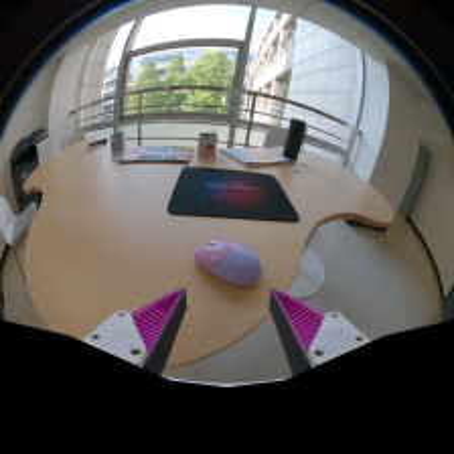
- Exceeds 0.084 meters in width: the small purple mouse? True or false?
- false
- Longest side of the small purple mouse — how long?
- 0.09 meters
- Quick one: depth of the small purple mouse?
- 0.23 meters
